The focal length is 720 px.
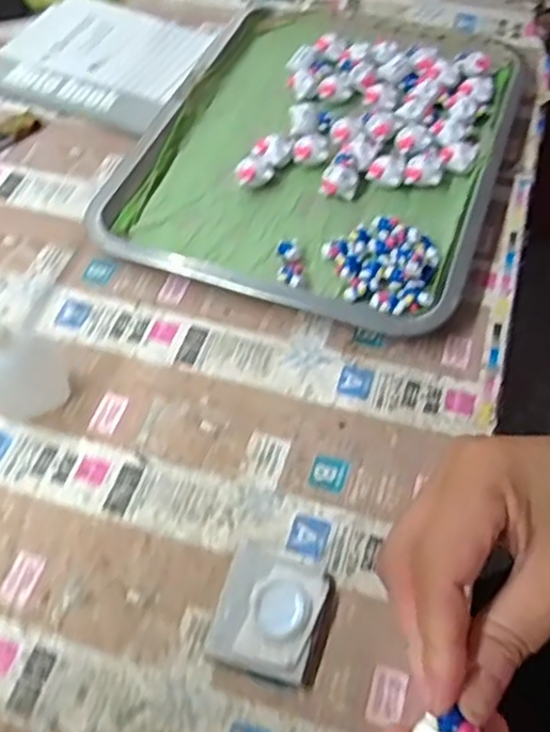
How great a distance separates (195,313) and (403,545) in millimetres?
247

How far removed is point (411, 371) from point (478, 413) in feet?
0.15

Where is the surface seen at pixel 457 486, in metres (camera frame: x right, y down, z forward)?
(0.067, 0.042, 0.266)

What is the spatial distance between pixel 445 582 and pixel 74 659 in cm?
20.3

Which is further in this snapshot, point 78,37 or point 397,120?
point 78,37

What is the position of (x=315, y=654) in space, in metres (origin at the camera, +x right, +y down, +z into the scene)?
(0.020, 0.131, 0.359)

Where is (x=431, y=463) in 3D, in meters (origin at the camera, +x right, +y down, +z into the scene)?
(0.088, 0.052, 0.407)

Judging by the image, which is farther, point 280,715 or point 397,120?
point 397,120

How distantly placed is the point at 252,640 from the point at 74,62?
485 mm

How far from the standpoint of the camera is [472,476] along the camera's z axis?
0.26 metres

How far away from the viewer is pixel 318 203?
0.51 m

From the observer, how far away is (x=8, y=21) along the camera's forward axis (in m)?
0.65

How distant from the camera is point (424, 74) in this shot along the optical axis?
0.55m

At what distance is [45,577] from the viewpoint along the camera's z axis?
15.52 inches

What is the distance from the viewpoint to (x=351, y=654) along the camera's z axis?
0.36 meters

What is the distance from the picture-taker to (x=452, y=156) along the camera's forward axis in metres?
0.50

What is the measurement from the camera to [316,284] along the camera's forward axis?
0.47 meters

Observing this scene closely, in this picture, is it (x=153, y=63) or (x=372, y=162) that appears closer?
(x=372, y=162)

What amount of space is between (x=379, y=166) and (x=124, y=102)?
226 mm

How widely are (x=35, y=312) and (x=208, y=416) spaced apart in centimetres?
14.3

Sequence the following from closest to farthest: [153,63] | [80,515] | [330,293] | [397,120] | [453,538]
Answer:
[453,538] < [80,515] < [330,293] < [397,120] < [153,63]

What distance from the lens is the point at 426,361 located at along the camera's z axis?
436mm

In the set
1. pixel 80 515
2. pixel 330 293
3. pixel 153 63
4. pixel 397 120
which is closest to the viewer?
pixel 80 515
